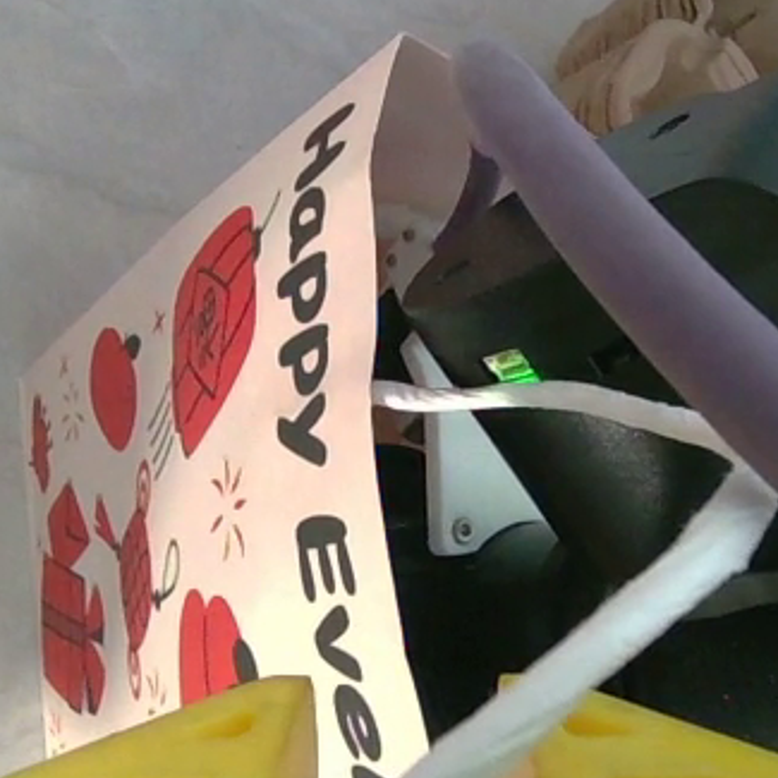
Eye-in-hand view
Query: The paper bag located at (209, 537) left of the gripper? True or false?
Result: True.
Query: If the gripper moves 50 mm in the direction it points, is it still short of the paper bag located at (209, 537), or not? True or false?
Result: True.
